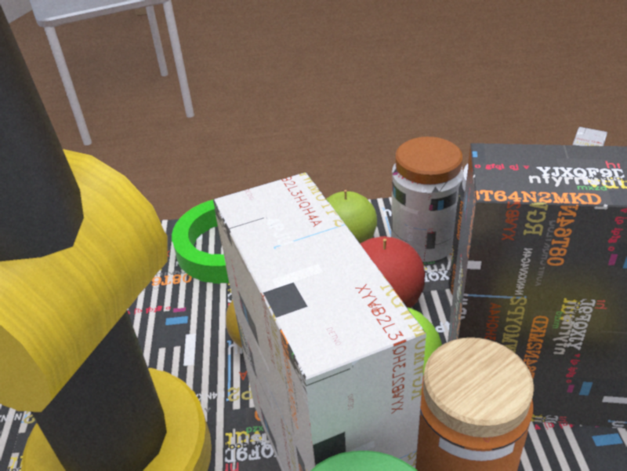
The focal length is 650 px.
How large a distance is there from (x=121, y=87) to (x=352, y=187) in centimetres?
116.9

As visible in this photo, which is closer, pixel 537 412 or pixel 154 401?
pixel 154 401

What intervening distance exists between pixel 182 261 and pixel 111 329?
0.27 metres

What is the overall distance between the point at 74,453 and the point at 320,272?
21.4 cm

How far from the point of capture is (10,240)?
31.0 centimetres

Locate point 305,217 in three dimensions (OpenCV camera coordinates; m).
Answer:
(-0.005, -0.010, 0.375)

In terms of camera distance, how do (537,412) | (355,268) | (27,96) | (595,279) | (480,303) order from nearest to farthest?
(27,96)
(355,268)
(595,279)
(480,303)
(537,412)

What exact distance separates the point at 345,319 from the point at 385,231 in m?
0.38

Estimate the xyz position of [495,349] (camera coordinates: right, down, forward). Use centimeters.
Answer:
(10.5, 6.5, 37.3)

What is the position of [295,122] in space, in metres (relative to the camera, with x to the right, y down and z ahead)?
(-0.066, -0.408, 2.346)

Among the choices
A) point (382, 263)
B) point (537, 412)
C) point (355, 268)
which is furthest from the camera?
point (382, 263)

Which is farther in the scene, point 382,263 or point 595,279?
point 382,263

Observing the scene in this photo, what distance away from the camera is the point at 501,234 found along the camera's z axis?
0.39m

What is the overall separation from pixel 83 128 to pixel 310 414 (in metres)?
2.17

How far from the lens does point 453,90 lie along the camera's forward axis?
8.042 feet

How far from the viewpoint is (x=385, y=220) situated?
2.297 ft

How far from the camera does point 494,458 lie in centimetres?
35.6

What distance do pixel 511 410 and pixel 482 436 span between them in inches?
0.82

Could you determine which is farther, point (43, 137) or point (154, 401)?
point (154, 401)

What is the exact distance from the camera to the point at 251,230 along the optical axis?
14.54 inches

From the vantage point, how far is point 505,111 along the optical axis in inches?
91.12

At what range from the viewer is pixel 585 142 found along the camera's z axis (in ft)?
2.06

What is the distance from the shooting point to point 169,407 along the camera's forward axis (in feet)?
1.62
